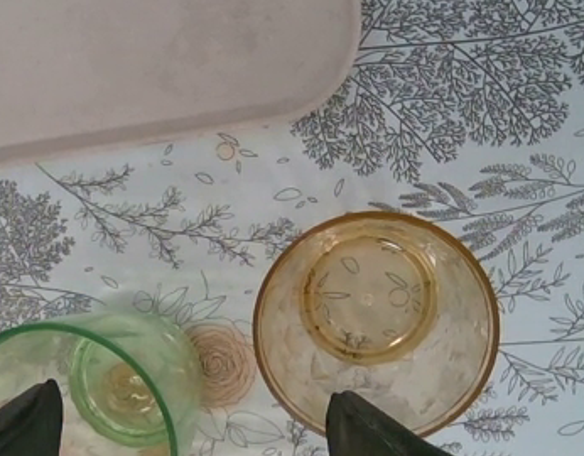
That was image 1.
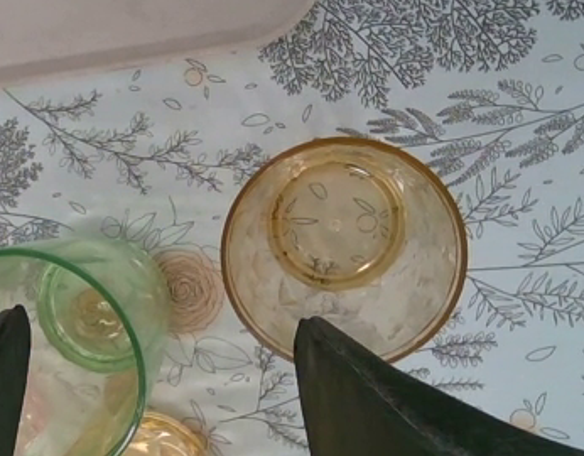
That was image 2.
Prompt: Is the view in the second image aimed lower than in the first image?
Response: yes

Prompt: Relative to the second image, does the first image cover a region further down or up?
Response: up

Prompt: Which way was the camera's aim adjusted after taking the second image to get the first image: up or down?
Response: up

